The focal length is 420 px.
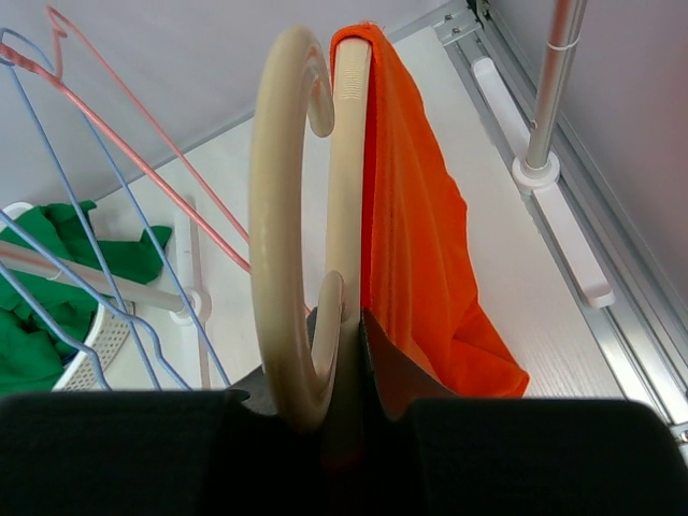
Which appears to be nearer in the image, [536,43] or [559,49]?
[559,49]

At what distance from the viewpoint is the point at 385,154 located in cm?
17.6

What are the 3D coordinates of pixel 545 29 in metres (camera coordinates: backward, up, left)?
(-0.527, 0.293, -0.249)

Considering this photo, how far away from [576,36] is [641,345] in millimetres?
354

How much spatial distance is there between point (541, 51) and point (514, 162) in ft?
0.533

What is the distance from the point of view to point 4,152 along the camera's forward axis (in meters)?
0.639

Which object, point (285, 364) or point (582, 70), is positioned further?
point (582, 70)

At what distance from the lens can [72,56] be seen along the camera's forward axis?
0.541m

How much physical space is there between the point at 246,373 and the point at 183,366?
11.0cm

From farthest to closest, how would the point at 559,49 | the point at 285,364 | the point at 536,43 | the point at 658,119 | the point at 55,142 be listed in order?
the point at 55,142 → the point at 536,43 → the point at 658,119 → the point at 559,49 → the point at 285,364

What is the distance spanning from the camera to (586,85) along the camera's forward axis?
0.494m

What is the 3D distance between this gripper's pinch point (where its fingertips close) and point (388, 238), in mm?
38

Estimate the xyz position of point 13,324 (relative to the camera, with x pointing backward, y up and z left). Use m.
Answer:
(-0.609, -0.093, 0.492)

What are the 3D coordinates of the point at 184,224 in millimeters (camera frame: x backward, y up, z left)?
(-691, 60, 271)

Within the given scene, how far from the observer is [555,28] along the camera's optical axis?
1.005 feet

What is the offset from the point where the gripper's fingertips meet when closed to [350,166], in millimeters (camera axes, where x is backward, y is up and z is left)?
(1, 50, -2)

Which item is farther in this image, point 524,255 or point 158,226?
point 158,226

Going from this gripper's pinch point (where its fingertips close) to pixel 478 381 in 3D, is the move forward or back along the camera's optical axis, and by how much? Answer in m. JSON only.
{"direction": "forward", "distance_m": 0.292}

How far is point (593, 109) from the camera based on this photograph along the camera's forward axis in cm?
50.0

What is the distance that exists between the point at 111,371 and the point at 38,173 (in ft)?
1.166

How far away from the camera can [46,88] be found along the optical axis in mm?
569

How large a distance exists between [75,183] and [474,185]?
2.245 feet

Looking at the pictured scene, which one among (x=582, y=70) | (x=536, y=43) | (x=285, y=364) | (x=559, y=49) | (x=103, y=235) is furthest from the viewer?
(x=103, y=235)

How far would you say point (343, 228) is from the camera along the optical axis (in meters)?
0.138

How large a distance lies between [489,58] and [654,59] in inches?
10.31

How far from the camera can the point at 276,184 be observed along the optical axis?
2.56 inches

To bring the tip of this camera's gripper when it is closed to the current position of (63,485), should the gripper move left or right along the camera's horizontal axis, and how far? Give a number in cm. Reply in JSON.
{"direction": "left", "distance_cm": 2.0}
